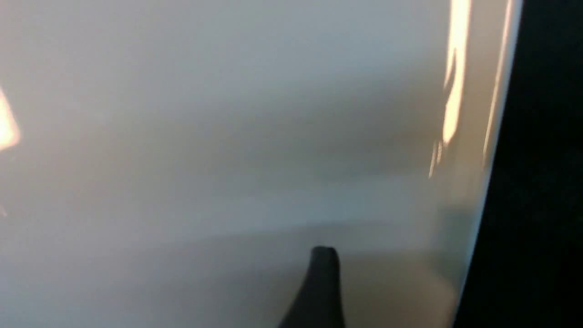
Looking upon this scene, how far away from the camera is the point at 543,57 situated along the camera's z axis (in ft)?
0.385

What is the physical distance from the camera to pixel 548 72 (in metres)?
0.119
